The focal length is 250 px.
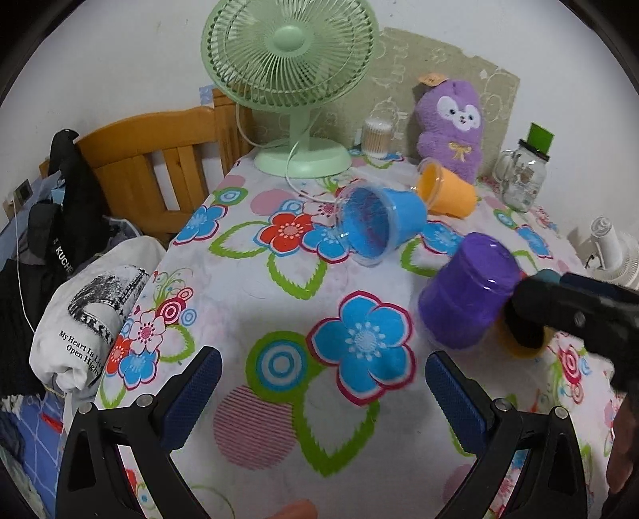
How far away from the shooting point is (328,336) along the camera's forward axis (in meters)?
0.19

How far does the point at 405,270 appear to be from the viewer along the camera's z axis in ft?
0.78

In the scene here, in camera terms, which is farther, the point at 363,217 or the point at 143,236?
the point at 143,236

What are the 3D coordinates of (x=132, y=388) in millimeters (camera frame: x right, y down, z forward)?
(-151, 88, 138)

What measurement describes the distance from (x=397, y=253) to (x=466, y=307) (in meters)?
0.12

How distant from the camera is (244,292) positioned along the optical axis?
21.0 centimetres

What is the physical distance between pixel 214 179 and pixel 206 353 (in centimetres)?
56.2

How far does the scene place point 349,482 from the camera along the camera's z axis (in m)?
0.11

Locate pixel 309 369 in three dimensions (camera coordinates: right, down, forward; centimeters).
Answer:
(-0.9, 6.5, 16.8)

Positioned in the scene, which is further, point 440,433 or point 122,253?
point 122,253

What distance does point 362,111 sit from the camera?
40.6 centimetres

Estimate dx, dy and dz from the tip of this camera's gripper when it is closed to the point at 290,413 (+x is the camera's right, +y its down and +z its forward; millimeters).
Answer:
(-21, 56, 15)

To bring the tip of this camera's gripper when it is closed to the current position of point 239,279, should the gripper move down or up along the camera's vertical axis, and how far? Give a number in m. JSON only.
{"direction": "up", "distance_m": 0.034}

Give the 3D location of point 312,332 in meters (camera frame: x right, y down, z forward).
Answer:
(-0.007, 0.042, 0.188)

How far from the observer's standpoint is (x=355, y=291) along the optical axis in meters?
0.22

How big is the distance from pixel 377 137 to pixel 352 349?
15.65 inches

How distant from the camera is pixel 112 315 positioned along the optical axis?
0.28 m

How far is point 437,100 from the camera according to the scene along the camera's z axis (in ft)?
1.04

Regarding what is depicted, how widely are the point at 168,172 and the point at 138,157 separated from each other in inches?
4.27

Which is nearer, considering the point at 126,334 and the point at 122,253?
the point at 126,334

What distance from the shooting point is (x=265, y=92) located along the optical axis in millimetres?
232

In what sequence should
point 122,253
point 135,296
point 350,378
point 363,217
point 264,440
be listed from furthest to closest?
point 122,253, point 135,296, point 363,217, point 350,378, point 264,440

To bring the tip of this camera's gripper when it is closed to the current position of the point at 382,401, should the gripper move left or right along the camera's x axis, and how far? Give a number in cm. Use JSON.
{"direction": "right", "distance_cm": 4.3}

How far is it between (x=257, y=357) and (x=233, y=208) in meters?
0.21

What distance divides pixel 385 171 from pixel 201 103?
1.399ft

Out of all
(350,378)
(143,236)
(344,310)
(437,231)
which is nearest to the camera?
(350,378)

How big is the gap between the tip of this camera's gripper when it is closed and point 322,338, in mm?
56
